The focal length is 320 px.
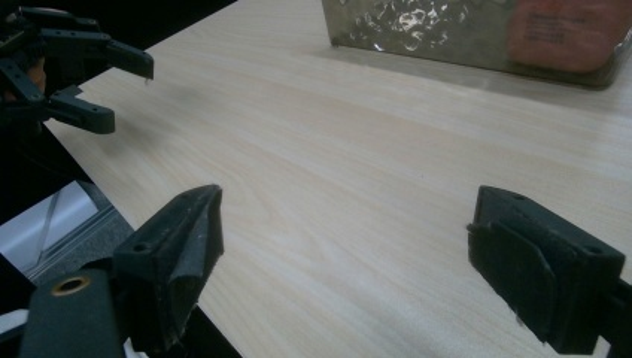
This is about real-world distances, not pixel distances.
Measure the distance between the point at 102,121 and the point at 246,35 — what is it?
26.8 cm

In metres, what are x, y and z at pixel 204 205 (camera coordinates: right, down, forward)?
(-0.029, 0.007, 0.086)

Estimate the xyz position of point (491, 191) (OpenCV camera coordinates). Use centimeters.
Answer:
(4.9, 0.3, 8.9)

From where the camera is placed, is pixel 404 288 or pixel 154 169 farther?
pixel 154 169

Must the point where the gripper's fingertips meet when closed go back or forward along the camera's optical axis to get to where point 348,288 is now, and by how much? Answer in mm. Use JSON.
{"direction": "forward", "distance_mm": 56}

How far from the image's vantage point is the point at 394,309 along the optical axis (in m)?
0.156

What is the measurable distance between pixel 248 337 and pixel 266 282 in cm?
3.0

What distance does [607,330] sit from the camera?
6.2 cm

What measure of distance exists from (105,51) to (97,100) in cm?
14.8

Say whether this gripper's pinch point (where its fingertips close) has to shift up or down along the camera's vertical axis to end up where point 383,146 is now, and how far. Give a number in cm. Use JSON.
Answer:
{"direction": "up", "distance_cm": 3.2}

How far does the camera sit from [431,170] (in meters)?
0.210

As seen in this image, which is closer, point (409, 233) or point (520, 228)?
point (520, 228)

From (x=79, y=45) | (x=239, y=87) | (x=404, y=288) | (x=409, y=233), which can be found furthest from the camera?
(x=239, y=87)

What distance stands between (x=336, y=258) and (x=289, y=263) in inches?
1.07

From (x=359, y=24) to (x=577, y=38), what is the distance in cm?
17.9

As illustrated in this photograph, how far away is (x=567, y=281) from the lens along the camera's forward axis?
0.214 feet

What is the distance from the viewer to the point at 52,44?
0.271m

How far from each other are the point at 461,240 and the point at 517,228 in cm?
10.0

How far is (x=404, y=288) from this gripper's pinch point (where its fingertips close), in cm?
7.6

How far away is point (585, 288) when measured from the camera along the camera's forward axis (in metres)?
0.063

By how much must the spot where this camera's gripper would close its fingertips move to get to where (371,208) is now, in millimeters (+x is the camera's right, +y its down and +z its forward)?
(26, 9, 88)

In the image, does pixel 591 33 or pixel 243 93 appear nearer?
pixel 591 33

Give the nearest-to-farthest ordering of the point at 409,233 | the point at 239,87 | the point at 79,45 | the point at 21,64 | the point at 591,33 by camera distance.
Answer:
the point at 409,233 < the point at 591,33 < the point at 21,64 < the point at 79,45 < the point at 239,87

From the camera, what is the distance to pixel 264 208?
0.221m

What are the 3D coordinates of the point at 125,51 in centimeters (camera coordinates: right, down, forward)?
(-17.5, -11.9, 29.7)

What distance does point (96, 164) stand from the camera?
308 mm

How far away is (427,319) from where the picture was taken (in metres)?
0.149
